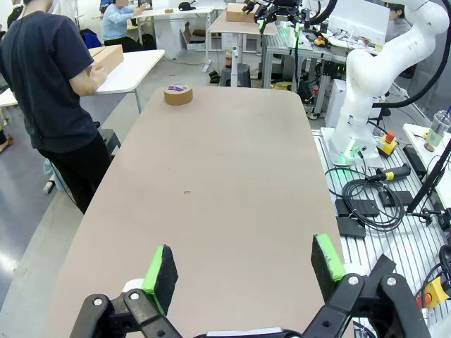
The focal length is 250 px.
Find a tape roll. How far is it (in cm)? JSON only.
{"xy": [179, 93], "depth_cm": 88.3}
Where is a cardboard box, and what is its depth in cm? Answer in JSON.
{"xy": [234, 14], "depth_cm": 214.2}
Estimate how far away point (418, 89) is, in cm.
293.0
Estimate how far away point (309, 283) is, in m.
0.440
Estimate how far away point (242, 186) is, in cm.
62.2
